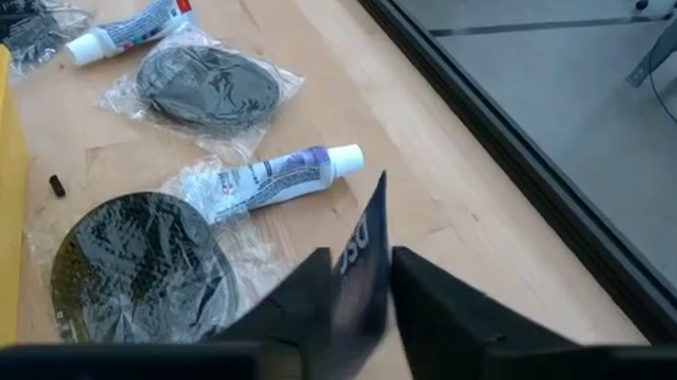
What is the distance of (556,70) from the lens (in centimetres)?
213.8

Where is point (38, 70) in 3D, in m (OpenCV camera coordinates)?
(-0.201, -0.080, 0.255)

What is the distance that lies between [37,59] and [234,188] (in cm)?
18.2

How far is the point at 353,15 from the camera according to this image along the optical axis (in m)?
0.379

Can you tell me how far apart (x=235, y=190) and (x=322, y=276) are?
0.132 m

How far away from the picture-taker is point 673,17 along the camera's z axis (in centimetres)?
290.4

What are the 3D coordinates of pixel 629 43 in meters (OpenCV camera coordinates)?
(1.799, -0.906, 2.524)

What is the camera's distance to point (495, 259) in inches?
8.92

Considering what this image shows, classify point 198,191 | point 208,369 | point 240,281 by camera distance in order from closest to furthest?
point 208,369 → point 240,281 → point 198,191

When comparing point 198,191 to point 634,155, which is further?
point 634,155

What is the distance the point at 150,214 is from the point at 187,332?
0.063 meters

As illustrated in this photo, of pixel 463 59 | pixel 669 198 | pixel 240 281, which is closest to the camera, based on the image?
pixel 240 281

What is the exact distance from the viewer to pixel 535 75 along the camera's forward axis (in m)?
2.071

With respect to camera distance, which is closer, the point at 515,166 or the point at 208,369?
the point at 208,369

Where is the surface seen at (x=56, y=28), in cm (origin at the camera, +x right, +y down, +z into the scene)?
(-20.7, -11.8, 28.1)

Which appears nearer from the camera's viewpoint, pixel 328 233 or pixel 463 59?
pixel 328 233

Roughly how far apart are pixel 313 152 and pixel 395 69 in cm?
15.3

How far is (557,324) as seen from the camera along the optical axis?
0.208 meters

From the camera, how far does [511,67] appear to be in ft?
6.792

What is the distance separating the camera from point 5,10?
27.5 centimetres

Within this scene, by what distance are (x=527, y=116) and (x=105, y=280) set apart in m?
1.944

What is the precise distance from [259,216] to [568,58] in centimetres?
254.0

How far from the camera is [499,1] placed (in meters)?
2.562
